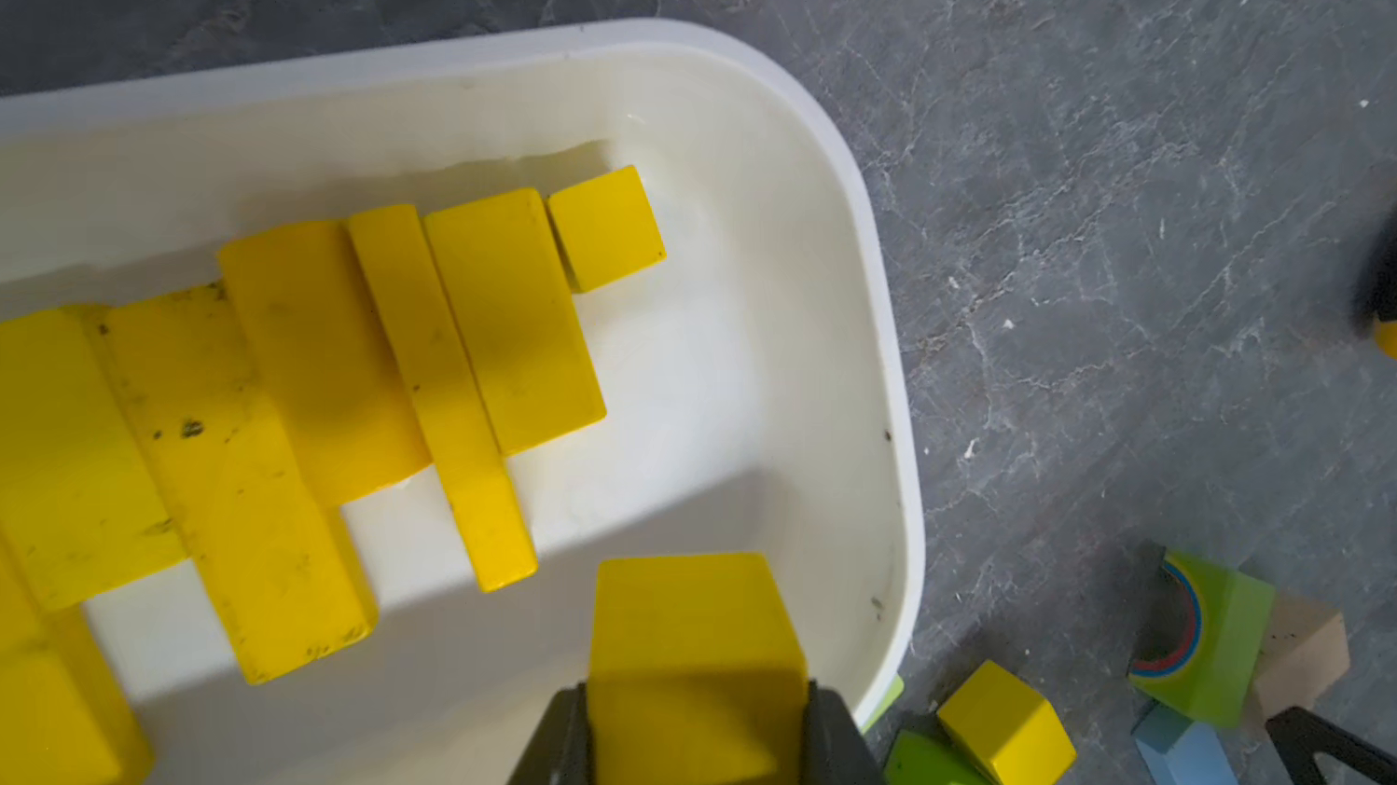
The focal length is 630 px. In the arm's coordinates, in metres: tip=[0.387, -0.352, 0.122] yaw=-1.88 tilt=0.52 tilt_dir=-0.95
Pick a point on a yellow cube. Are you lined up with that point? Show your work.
Yellow cube: pixel (693, 626)
Going straight down, the gripper lands at: (691, 729)
Error right in the image ≈ -0.001 m
Error up in the image ≈ 0.016 m
Image right, in the arm's axes = (cos(yaw), sin(yaw)) = (cos(-1.88), sin(-1.88)) = (-0.304, -0.953)
Image up, in the arm's axes = (-sin(yaw), cos(yaw)) = (0.953, -0.304)
Move = error right × image right + error up × image up = -0.001 × (-0.304, -0.953) + 0.016 × (0.953, -0.304) = (0.016, -0.004) m
Goal = tip + move = (0.387, -0.352) + (0.016, -0.004) = (0.403, -0.356) m
Distance to move = √(0.016² + (-0.004)²) = 0.016 m
Lined up (within 0.02 m)? 0.016 < 0.02, so yes
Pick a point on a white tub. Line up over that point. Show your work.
White tub: pixel (853, 220)
Going straight down, the gripper lands at: (691, 729)
Error right in the image ≈ 0.051 m
Error up in the image ≈ 0.081 m
Image right, in the arm's axes = (cos(yaw), sin(yaw)) = (cos(-1.88), sin(-1.88)) = (-0.304, -0.953)
Image up, in the arm's axes = (-sin(yaw), cos(yaw)) = (0.953, -0.304)
Move = error right × image right + error up × image up = 0.051 × (-0.304, -0.953) + 0.081 × (0.953, -0.304) = (0.062, -0.073) m
Goal = tip + move = (0.387, -0.352) + (0.062, -0.073) = (0.449, -0.425) m
Distance to move = √(0.062² + (-0.073)²) = 0.096 m
Lined up to begin with (within 0.02 m)? 0.096 ≥ 0.02, so no
